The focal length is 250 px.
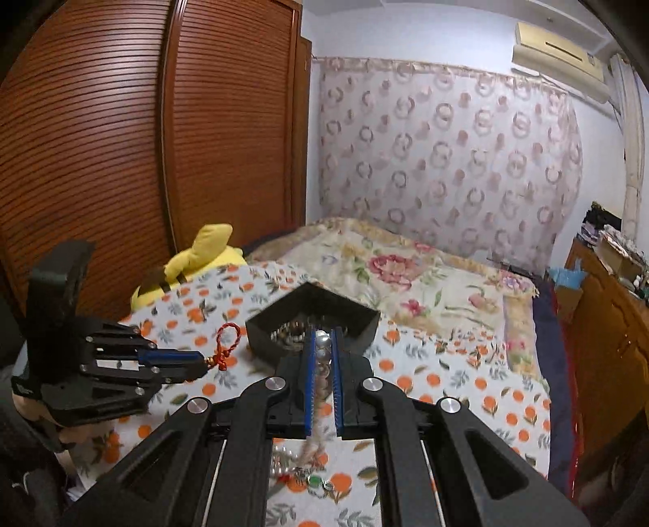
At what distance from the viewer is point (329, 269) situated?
3.557 feet

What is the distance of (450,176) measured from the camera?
5.506 ft

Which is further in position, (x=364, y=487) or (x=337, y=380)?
(x=364, y=487)

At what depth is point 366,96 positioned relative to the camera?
1706 mm

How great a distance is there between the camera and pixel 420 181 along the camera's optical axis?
5.996 feet

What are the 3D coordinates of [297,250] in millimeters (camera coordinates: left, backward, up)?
(114, -1127, 103)

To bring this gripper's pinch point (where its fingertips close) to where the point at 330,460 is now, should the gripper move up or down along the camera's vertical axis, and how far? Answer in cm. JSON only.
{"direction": "down", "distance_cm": 15.5}

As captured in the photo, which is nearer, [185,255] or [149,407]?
[149,407]

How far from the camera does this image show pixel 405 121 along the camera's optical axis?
1.662m

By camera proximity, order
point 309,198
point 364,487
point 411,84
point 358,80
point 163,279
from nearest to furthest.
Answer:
point 364,487
point 163,279
point 411,84
point 358,80
point 309,198

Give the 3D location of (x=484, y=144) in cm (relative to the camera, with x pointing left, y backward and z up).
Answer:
(-121.9, -141.7, 97.7)

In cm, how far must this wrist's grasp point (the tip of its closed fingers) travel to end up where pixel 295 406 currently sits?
5.6

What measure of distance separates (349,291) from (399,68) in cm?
188.6

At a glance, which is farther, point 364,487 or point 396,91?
point 396,91

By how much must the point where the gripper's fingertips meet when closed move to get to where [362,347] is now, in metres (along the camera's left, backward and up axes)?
(-0.051, -0.186, -0.061)

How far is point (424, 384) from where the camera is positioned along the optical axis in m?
0.288

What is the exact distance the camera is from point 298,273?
0.836 m

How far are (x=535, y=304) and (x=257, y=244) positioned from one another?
1398mm

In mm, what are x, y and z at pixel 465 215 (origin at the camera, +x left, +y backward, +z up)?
(-1140, -1741, 470)

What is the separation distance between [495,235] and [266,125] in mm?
1819

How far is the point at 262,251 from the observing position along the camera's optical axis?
1104mm

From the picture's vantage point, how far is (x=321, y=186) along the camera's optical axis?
2321 millimetres

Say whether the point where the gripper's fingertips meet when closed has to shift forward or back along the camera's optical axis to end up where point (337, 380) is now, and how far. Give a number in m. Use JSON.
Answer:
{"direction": "back", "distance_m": 0.043}

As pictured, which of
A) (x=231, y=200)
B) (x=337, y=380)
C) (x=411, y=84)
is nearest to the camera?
(x=337, y=380)

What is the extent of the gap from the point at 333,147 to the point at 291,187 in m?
1.011

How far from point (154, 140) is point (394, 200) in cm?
182.9

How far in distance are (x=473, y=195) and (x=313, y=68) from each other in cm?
184.5
